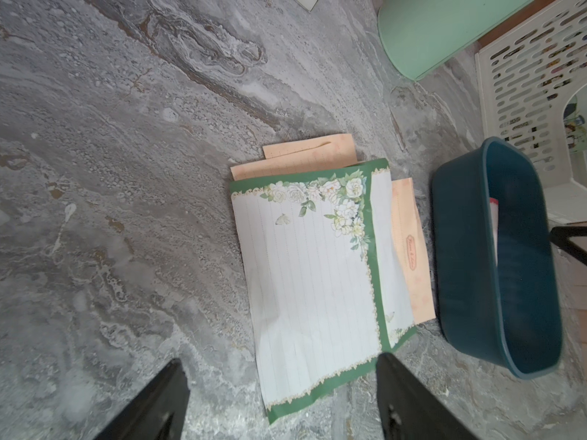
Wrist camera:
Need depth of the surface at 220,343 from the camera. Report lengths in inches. 6.7 in
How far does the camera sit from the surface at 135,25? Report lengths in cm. 17.4 cm
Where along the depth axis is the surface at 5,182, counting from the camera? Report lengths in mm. 127 mm
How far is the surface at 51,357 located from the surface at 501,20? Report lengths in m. 0.456 m
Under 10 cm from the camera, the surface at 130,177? No
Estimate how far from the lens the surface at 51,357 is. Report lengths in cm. 12.5 cm
